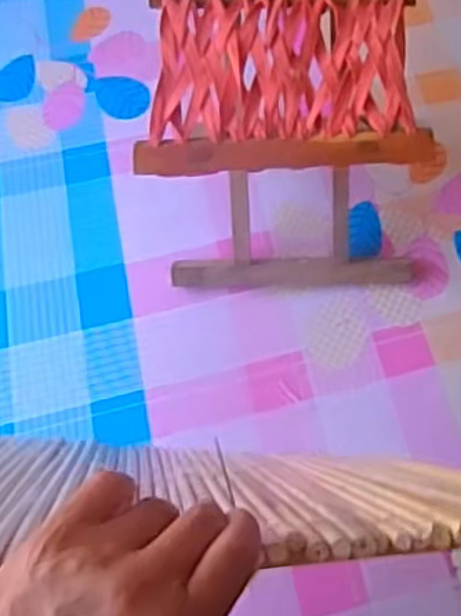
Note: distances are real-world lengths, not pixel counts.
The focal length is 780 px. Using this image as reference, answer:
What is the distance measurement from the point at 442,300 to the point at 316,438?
21.8 cm

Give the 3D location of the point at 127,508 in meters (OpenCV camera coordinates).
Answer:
(-0.039, 0.077, 0.322)

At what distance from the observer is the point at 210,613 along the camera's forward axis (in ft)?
0.972

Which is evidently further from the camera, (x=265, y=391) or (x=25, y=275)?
(x=25, y=275)

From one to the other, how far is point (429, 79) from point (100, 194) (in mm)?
464

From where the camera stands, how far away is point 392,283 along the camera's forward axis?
900 millimetres

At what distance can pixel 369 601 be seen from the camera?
2.527 feet

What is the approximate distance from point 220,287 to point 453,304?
10.80 inches

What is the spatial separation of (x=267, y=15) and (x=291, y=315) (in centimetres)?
33.5

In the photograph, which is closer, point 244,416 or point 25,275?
point 244,416

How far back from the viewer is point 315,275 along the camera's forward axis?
91.4 cm

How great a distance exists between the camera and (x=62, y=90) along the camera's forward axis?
1069 mm

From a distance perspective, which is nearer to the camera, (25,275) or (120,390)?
(120,390)

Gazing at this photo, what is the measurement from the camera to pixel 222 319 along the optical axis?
91.8 cm

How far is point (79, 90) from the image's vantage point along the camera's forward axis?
106.5 centimetres

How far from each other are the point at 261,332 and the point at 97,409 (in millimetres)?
196

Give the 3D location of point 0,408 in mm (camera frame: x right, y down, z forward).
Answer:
(-240, 102, 877)

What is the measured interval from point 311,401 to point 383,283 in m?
0.160

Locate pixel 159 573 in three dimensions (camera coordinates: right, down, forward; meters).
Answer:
(-0.024, 0.093, 0.293)

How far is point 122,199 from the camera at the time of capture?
39.55 inches

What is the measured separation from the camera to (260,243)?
3.105ft
